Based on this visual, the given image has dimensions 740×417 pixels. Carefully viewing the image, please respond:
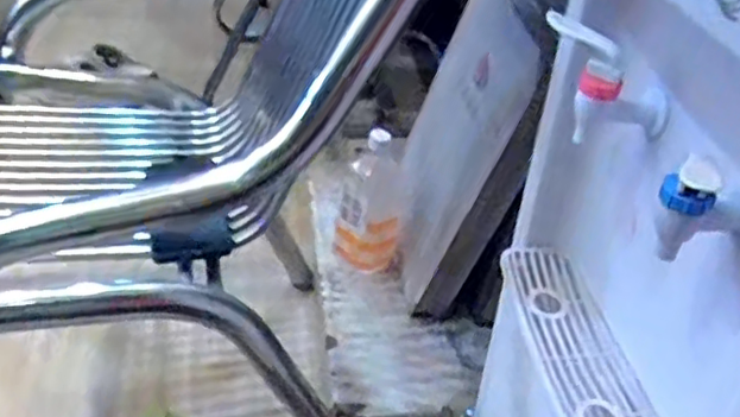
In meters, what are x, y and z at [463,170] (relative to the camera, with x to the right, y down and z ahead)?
(0.124, -0.050, 0.986)

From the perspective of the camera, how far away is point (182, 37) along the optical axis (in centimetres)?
193.1

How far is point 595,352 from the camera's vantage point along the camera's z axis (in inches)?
20.93

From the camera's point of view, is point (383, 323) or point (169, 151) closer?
point (169, 151)

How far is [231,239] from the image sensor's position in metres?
0.76

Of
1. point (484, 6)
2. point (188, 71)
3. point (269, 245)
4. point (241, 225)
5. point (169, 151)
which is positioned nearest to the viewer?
point (241, 225)

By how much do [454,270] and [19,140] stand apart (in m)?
0.58

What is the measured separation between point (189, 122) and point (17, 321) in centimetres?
33.5

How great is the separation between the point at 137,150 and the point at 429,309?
0.47 m

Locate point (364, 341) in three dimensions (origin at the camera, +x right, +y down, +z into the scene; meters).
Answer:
(-0.008, 0.185, 1.040)

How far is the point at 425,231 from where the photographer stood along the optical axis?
1.06m

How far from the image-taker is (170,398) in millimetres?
1080

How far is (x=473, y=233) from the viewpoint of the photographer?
1.01 meters

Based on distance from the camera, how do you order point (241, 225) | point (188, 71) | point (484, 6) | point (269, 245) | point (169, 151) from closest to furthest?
point (241, 225) → point (169, 151) → point (484, 6) → point (269, 245) → point (188, 71)

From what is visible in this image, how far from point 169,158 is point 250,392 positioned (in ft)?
1.29

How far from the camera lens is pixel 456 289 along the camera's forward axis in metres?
1.07

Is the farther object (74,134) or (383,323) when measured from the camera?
(383,323)

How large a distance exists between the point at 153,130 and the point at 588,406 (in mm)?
625

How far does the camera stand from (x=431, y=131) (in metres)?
1.09

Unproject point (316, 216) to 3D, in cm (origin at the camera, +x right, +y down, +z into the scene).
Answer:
(-9.1, 1.4, 127.4)

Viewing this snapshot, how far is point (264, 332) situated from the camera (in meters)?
0.76

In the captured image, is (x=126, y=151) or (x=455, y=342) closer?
(x=126, y=151)

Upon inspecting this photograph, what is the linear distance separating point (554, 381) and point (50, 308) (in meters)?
0.44
